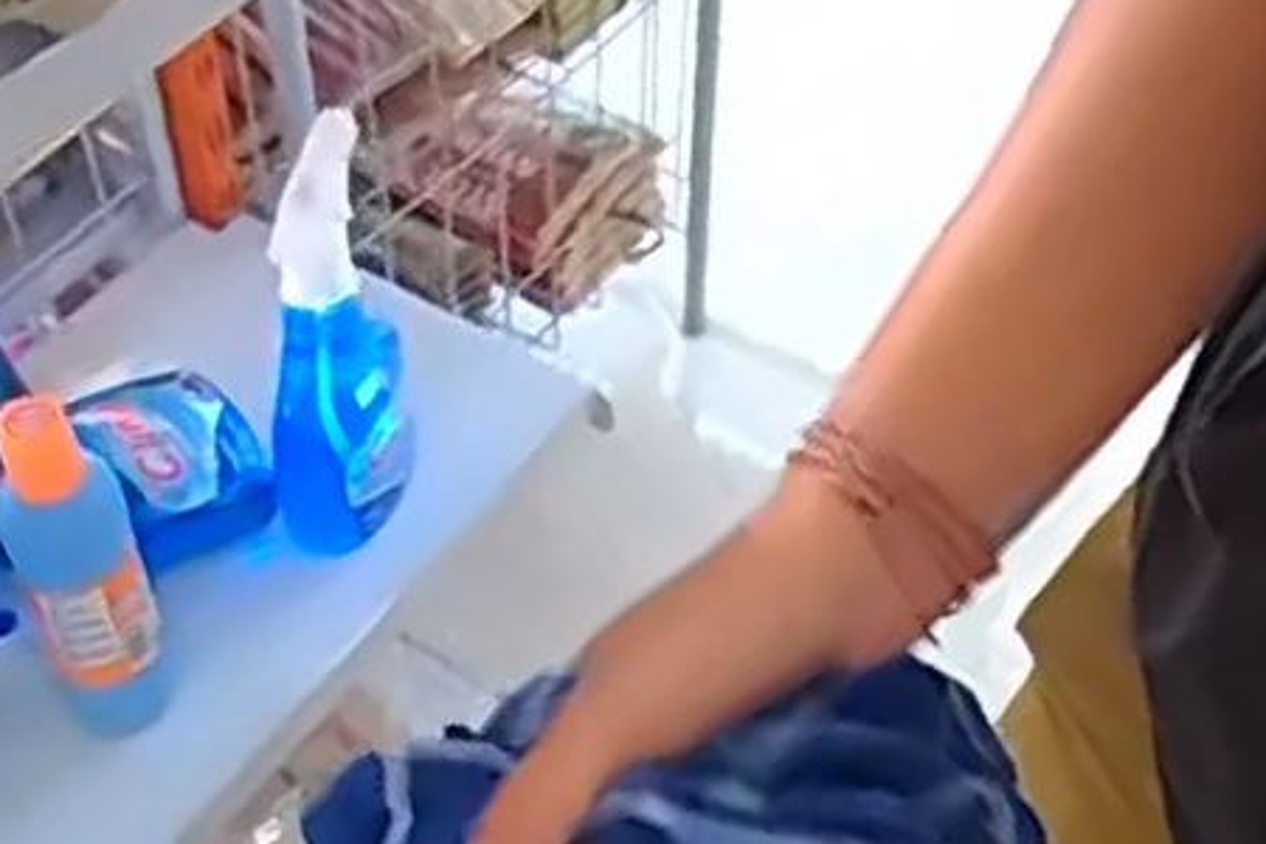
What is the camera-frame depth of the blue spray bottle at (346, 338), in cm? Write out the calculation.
Edges: (334, 108), (340, 557)
Physical size across the view ≈ 21.0 cm
Apparent size = √((340 − 334)² + (557 − 108)²) = 449 px
Focal length ≈ 1820 px
Depth = focal length × physical size / apparent size = 1820 × 21.0 / 449 = 85.1 cm
